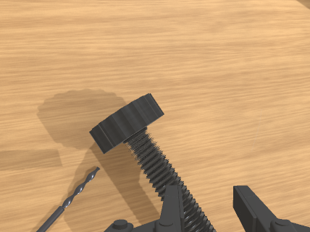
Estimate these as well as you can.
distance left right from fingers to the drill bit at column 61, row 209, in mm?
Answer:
For the drill bit at column 61, row 209: 89mm to the left.
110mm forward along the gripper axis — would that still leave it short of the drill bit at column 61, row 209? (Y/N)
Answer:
N
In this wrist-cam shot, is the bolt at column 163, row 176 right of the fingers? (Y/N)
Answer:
N
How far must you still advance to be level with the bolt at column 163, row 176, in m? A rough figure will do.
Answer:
Around 0.05m forward.
